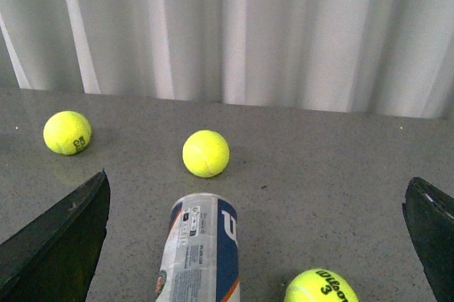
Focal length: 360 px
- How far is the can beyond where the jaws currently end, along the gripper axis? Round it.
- 12 cm
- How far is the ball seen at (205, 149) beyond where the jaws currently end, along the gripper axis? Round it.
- 33 cm
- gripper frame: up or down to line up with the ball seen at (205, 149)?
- down
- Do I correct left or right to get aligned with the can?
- left
